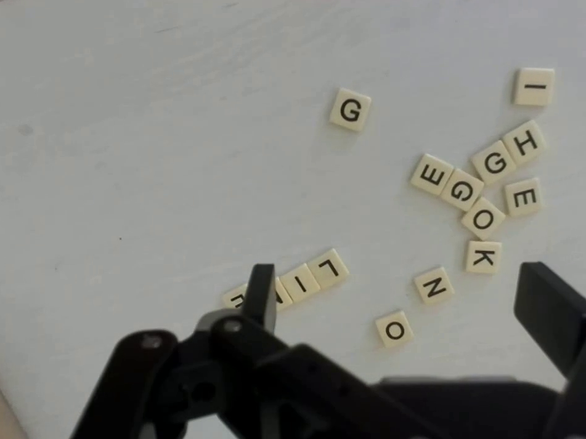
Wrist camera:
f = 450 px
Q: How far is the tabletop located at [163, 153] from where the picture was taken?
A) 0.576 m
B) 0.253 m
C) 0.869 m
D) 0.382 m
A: B
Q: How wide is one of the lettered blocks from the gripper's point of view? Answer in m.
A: 0.019 m
